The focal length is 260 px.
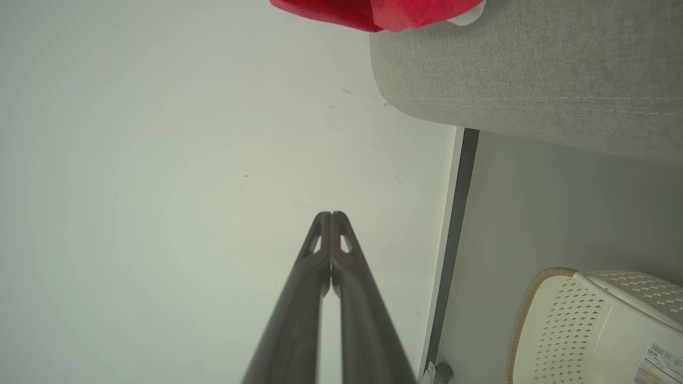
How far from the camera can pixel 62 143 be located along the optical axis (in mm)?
522

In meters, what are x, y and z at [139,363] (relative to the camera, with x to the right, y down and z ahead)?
(-0.644, 0.482, 0.809)

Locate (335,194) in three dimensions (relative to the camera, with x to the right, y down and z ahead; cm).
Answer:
(-1.6, -4.5, 67.6)

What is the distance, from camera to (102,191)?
1.893 ft

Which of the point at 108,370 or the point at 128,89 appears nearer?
the point at 128,89

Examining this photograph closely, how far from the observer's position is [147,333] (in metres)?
0.765

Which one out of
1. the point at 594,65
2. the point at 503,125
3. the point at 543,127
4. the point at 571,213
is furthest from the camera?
the point at 571,213

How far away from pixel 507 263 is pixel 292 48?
0.675m

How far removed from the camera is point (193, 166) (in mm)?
593

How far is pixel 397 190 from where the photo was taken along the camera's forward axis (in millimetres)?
693

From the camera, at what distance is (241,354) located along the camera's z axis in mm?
871

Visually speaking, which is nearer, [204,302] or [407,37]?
[407,37]

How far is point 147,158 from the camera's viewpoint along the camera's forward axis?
566mm

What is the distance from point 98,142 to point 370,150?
58.8 centimetres

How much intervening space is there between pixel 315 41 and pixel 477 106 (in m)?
0.431

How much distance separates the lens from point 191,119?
1.815 ft

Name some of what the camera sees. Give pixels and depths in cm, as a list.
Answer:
- seat (534,70): 14.9 cm

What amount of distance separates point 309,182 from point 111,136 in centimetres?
42.8
